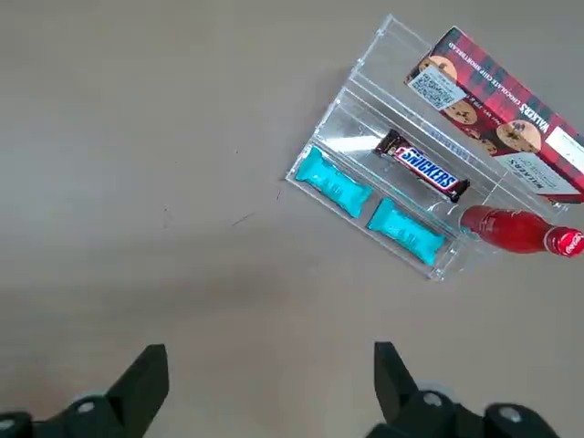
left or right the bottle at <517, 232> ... right
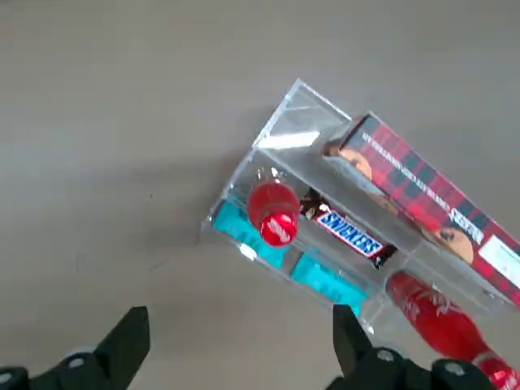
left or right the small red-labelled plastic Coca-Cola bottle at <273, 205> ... right
